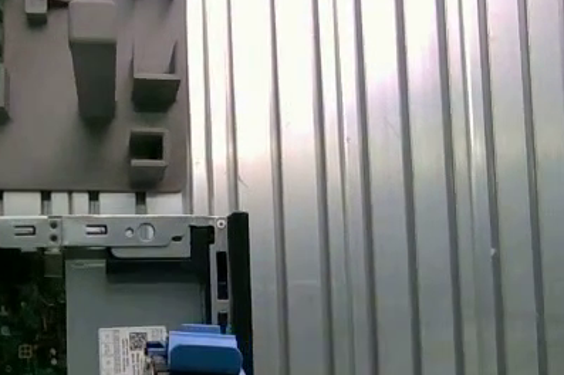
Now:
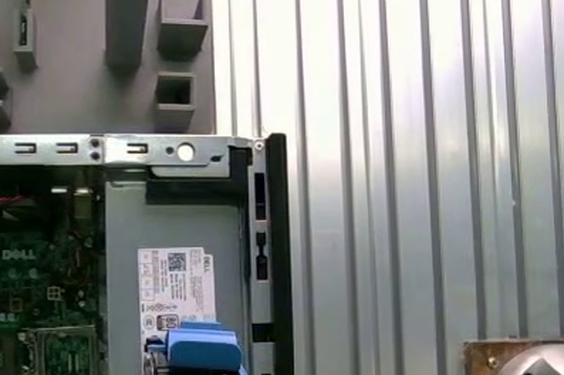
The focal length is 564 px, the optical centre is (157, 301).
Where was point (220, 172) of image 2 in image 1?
[181, 252]
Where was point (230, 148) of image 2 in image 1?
[191, 227]
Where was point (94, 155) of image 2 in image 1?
[52, 237]
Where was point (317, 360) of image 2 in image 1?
out of view
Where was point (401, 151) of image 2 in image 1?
[378, 200]
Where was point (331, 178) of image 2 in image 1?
[308, 226]
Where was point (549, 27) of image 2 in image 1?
[527, 74]
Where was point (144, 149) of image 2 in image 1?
[103, 230]
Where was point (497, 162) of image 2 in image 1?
[476, 211]
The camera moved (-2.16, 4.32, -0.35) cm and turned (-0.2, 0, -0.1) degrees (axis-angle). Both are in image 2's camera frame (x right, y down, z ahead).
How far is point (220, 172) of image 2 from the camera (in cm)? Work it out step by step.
Same point in image 1: (181, 252)
Lens distortion: small
With the camera's turn undone = (181, 252) rotated by (0.2, 0, 0.1) degrees = (181, 250)
Parallax in y = 250 - 172 = 78 px
Pixels from centre = 250 - 301 = -51 px
Depth = (focal length * move down - pixels from centre * move ahead) / parallax = (564 * 4.32 - (-51) * (-0.35)) / 78 = (2436.48 - 17.85) / 78 = 2418.63 / 78 = 31.0 cm
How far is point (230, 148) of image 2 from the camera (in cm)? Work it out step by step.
Same point in image 1: (191, 227)
Lens distortion: small
With the camera's turn undone = (191, 227) rotated by (0.2, 0, 0.1) degrees = (191, 225)
Parallax in y = 225 - 148 = 77 px
Pixels from centre = 225 - 301 = -76 px
Depth = (focal length * move down - pixels from centre * move ahead) / parallax = (564 * 4.32 - (-76) * (-0.35)) / 77 = (2436.48 - 26.6) / 77 = 2409.88 / 77 = 31.3 cm
